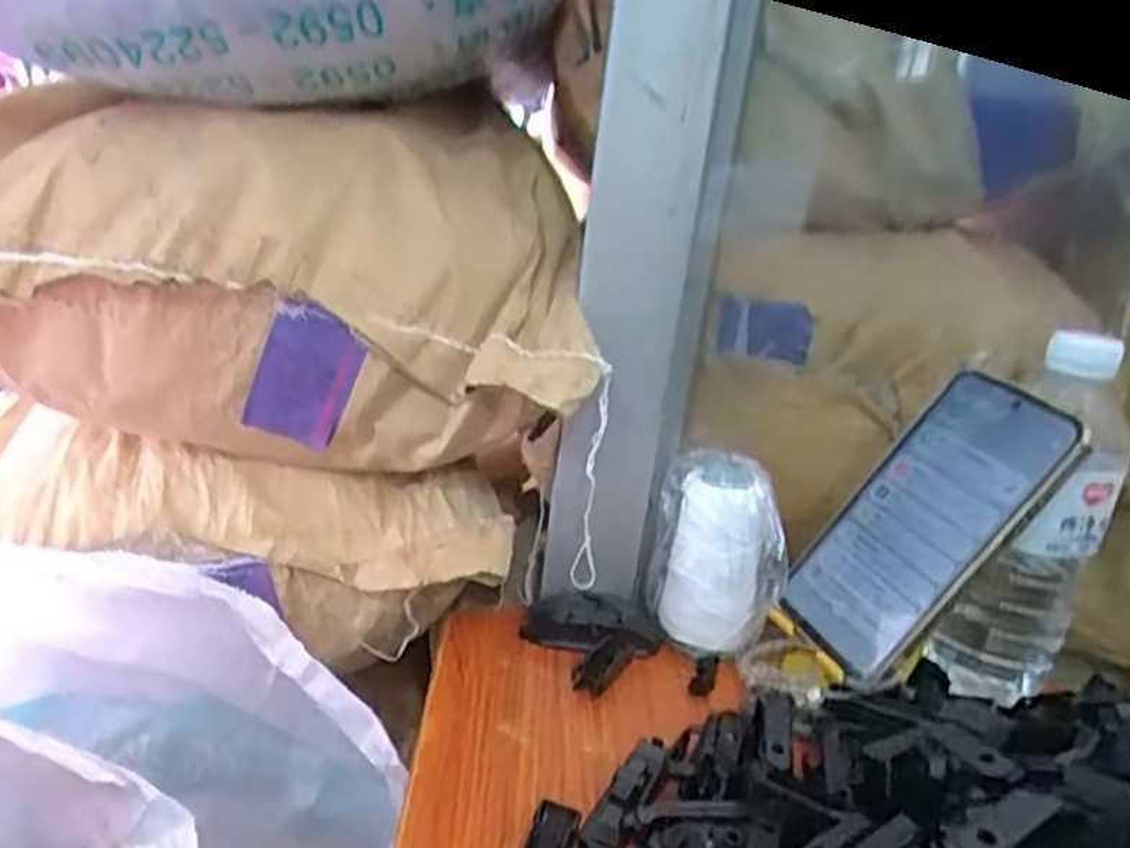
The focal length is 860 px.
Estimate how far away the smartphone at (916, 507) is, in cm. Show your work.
Opposite edges: (1036, 397), (818, 649)
Physical size parallel to the image plane ≈ 17.5 cm
Apparent size = √((1036 - 818)² + (649 - 397)²) = 333 px
Depth = focal length × physical size / apparent size = 860 × 17.5 / 333 = 45.2 cm
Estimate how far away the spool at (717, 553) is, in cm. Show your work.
Opposite edges: (716, 449), (716, 656)
Physical size parallel to the image plane ≈ 12.3 cm
Apparent size = 656 - 449 = 207 px
Depth = focal length × physical size / apparent size = 860 × 12.3 / 207 = 51.1 cm
